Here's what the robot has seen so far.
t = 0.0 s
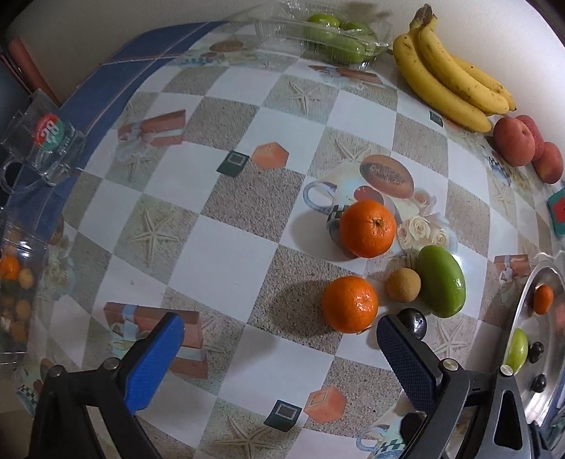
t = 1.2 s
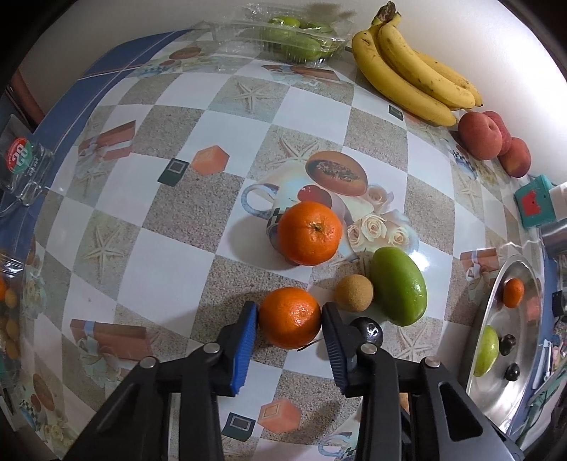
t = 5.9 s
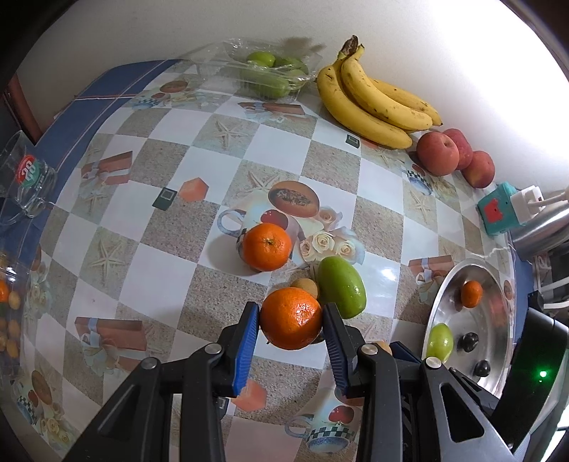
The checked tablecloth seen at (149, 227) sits 180 millimeters from the camera.
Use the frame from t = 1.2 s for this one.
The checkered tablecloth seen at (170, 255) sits 137 millimeters from the camera.
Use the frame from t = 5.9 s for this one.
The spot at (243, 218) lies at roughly 200 millimeters from the camera.
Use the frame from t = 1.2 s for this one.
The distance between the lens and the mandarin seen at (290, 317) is 108 millimeters.
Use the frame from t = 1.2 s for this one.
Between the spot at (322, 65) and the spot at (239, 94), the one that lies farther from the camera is the spot at (322, 65).
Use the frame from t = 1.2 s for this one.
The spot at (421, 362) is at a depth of 66 millimeters.
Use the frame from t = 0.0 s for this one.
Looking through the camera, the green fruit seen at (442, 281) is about 128 millimeters away.
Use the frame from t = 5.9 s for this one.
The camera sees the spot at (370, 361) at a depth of 69 millimeters.
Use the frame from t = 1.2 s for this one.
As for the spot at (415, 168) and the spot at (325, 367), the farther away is the spot at (415, 168).
